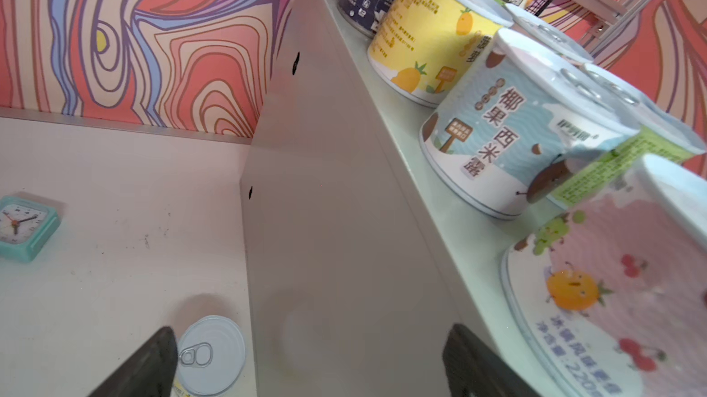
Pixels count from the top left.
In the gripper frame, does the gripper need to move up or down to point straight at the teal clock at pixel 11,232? You'd move down.
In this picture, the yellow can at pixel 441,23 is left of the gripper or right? Confirmed: right.
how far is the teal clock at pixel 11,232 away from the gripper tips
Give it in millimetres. Estimated at 444 mm.
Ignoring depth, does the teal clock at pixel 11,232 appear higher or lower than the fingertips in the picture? In the picture, the teal clock at pixel 11,232 appears higher than the fingertips.
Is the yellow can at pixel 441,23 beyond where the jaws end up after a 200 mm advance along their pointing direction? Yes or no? No.
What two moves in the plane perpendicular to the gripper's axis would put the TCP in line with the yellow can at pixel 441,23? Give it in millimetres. Move the gripper 82 mm right and 82 mm up.
